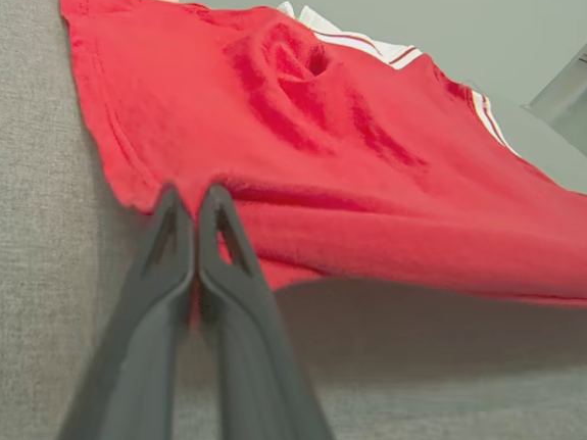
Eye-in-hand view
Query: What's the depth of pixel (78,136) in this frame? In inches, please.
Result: about 8.2in
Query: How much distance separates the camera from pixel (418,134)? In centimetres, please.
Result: about 36.8cm
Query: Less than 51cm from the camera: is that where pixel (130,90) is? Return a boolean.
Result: true
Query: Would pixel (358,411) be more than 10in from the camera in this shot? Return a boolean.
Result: false
